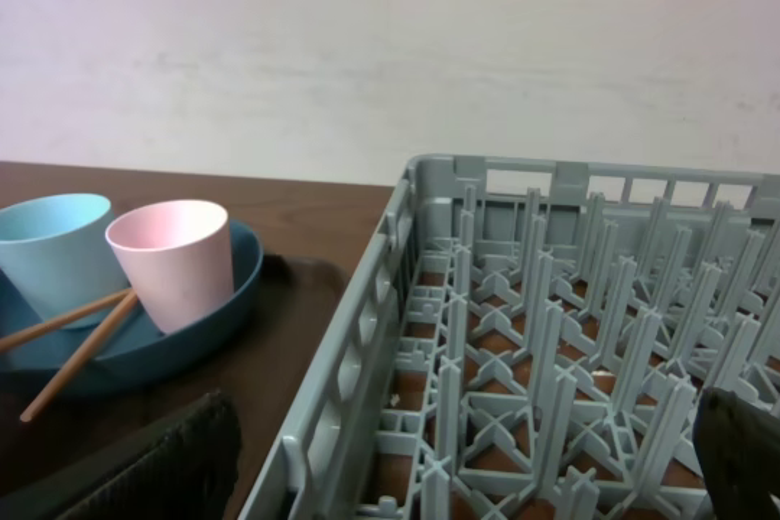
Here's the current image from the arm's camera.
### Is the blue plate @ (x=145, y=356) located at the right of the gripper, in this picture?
no

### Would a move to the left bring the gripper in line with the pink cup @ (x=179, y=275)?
yes

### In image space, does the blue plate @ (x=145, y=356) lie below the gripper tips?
no

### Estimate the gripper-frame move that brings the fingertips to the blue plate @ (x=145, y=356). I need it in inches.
left by 7 inches, then down by 4 inches, then forward by 6 inches

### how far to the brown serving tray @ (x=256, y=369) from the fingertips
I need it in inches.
11 inches

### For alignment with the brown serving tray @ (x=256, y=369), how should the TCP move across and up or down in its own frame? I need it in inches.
left by 6 inches, then down by 5 inches

